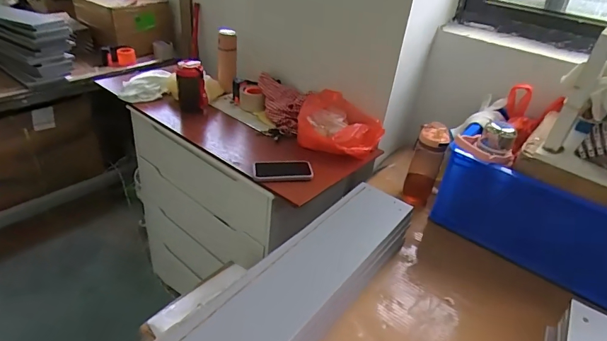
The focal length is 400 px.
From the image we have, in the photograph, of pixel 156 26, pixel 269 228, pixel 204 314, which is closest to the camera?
pixel 204 314

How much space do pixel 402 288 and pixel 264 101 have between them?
77.1 cm

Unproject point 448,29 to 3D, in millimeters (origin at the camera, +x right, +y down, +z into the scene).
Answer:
(431, -418, 1171)

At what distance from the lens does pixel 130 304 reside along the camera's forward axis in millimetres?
1786

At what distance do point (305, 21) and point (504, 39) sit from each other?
625 mm

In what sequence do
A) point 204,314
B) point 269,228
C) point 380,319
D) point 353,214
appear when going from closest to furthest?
point 204,314
point 380,319
point 353,214
point 269,228

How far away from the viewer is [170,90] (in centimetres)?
138.2

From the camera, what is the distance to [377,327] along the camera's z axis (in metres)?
0.728

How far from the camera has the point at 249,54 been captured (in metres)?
1.402

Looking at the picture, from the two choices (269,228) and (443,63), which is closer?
(269,228)

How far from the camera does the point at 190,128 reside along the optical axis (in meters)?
1.314

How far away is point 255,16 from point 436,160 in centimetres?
78.0

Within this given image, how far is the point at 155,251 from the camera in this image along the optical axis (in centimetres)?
162.4

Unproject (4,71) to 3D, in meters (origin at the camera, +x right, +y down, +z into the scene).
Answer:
(-1.176, -0.391, 1.554)

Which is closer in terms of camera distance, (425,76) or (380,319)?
(380,319)

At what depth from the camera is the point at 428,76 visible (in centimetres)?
125.0

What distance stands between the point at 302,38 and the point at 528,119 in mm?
758

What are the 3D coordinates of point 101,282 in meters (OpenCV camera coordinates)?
(-0.883, 0.490, 1.728)

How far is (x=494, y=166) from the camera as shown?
849 mm

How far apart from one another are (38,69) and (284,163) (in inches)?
39.94

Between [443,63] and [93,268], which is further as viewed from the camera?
[93,268]

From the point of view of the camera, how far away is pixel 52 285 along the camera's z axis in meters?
1.610

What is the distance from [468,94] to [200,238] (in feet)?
3.394
